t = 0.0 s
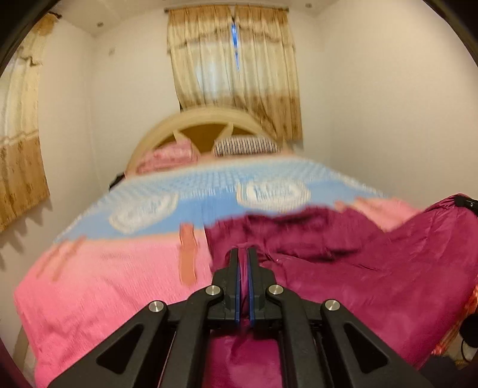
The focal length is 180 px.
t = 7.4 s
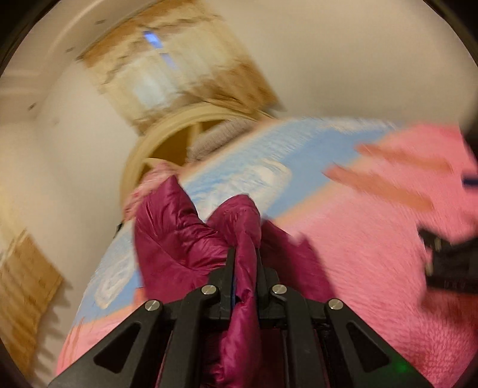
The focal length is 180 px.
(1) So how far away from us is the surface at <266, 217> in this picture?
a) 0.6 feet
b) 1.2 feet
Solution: b
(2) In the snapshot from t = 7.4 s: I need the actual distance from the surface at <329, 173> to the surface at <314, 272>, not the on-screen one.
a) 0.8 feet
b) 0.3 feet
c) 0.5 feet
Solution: a
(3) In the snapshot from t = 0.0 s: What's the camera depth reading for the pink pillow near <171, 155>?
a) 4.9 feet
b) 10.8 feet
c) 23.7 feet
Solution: a
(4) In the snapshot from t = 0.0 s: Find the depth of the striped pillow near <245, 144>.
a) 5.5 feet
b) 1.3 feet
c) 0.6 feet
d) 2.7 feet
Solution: a
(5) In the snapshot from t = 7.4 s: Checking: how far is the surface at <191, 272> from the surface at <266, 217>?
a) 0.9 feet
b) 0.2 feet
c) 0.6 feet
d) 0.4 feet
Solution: a
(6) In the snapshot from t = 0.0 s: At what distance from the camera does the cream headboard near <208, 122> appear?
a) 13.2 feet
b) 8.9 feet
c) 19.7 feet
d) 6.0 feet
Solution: d
